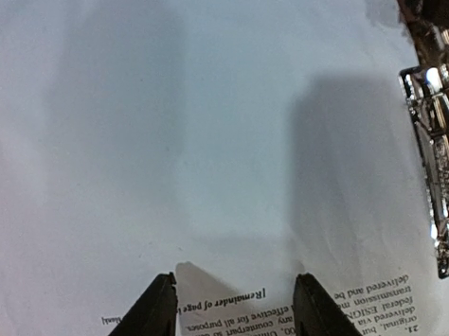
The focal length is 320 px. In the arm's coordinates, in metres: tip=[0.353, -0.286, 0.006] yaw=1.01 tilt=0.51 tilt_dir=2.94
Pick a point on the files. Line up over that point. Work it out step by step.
Files: pixel (170, 91)
Going straight down, the gripper lands at: (239, 282)
Error right in the image ≈ -0.024 m
Error up in the image ≈ 0.064 m
Image right, in the arm's axes = (cos(yaw), sin(yaw)) = (cos(1.01), sin(1.01)) = (0.532, 0.847)
Image up, in the arm's axes = (-sin(yaw), cos(yaw)) = (-0.847, 0.532)
Move = error right × image right + error up × image up = -0.024 × (0.532, 0.847) + 0.064 × (-0.847, 0.532) = (-0.067, 0.014) m
Goal = tip + move = (0.353, -0.286) + (-0.067, 0.014) = (0.286, -0.272) m
Length of the move = √((-0.067)² + 0.014²) = 0.068 m
Lined up to begin with (within 0.02 m)? 0.068 ≥ 0.02, so no
